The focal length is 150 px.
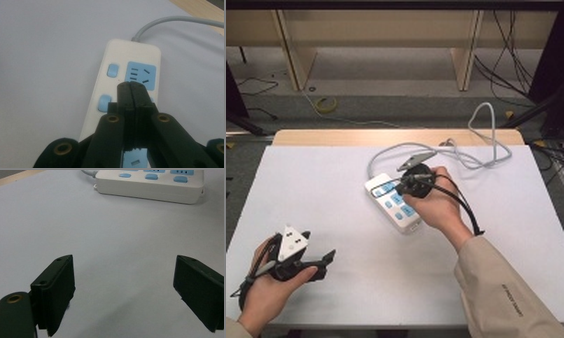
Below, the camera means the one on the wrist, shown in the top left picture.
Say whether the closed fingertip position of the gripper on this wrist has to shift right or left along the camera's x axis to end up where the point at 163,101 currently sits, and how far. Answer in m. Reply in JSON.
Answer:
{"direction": "right", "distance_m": 0.055}

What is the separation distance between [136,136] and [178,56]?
18.6cm

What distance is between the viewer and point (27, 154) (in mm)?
165

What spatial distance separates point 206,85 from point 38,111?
0.734 ft

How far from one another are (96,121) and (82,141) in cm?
8.7

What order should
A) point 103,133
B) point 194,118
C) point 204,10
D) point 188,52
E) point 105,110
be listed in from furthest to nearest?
point 204,10 > point 188,52 > point 194,118 > point 105,110 > point 103,133

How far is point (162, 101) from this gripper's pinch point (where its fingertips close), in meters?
0.10

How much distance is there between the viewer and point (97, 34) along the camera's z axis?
0.803ft

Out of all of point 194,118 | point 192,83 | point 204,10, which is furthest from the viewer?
point 204,10

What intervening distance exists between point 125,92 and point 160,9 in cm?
23.9

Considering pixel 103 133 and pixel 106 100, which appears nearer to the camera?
pixel 103 133

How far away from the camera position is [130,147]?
0.266 ft

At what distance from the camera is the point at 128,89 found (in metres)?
0.11

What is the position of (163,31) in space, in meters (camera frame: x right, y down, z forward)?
(0.086, -0.089, 0.252)

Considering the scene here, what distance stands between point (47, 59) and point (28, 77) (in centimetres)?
3.5

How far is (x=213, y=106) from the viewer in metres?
0.19

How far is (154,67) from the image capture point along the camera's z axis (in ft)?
0.60

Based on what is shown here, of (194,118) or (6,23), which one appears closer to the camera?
(194,118)

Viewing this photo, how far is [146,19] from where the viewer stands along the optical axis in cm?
26.3

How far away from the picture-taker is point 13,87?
0.20 m

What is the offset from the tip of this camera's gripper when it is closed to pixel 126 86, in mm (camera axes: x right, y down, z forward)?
(0, -5, 7)

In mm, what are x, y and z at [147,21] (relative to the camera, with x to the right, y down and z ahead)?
(61, -107, 261)

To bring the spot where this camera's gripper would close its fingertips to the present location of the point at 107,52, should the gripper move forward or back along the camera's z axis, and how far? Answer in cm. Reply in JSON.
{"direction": "forward", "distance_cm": 8.0}

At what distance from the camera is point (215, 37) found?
0.816 ft

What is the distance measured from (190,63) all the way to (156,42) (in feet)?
0.20

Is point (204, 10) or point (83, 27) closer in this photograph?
point (83, 27)

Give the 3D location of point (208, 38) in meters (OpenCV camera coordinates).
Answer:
(0.160, -0.075, 0.247)
